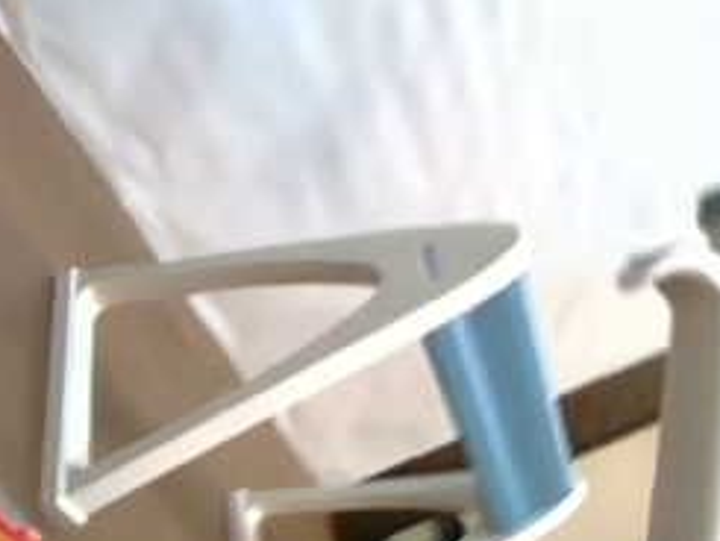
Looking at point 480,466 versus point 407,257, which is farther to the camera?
point 480,466

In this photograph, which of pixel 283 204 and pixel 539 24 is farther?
pixel 283 204

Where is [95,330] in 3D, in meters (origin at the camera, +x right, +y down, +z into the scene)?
(-0.169, 0.038, 0.618)

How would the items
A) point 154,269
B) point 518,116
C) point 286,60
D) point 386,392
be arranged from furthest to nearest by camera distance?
1. point 386,392
2. point 518,116
3. point 286,60
4. point 154,269

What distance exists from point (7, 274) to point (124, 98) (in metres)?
0.212

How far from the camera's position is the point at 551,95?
0.802 metres

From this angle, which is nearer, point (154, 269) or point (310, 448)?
point (154, 269)

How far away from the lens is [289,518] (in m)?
0.940

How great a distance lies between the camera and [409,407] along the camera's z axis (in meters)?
1.096

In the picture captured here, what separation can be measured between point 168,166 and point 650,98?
42.1cm

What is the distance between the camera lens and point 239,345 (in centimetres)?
93.3

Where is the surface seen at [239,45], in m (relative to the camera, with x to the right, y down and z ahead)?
(-0.085, -0.161, 0.685)

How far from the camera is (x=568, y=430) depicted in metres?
1.275

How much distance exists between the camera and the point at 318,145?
777 millimetres

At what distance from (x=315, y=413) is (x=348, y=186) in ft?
1.076

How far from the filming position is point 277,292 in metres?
0.883

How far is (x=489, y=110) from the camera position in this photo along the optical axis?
79.6 centimetres

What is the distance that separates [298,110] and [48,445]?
34.3 centimetres

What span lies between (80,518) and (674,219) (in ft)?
2.294

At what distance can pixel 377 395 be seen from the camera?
3.474ft

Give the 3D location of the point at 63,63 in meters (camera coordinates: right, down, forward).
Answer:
(-0.202, -0.142, 0.660)

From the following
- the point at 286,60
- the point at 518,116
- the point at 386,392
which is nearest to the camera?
the point at 286,60

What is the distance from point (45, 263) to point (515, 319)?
0.282 metres
